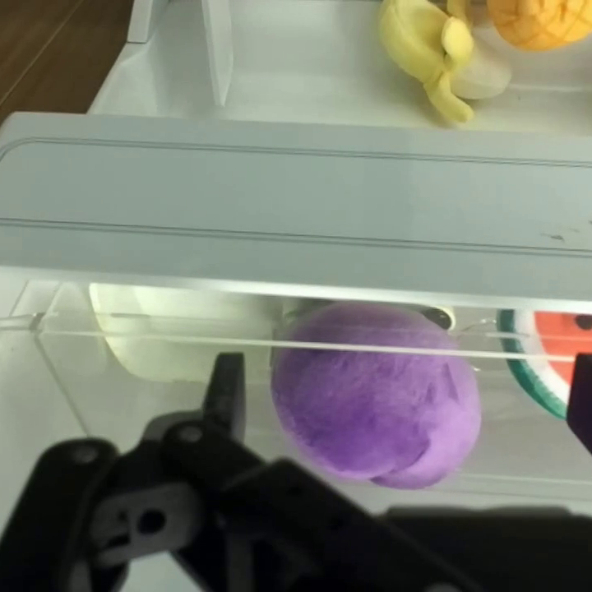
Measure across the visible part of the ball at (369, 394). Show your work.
Real size ≈ 7.5 cm
Edge pixels: (272, 386), (479, 404)
Size in the image = √((479 - 272)² + (404 - 386)²) = 208 px
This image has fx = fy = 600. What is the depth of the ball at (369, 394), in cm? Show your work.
Distance = focal length × real size / size in the image = 600 × 7.5 / 208 = 21.6 cm
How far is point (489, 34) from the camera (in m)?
0.501
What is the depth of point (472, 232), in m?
0.196
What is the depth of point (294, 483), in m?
0.094
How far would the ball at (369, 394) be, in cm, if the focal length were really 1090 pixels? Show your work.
Distance = focal length × real size / size in the image = 1090 × 7.5 / 208 = 39.3 cm
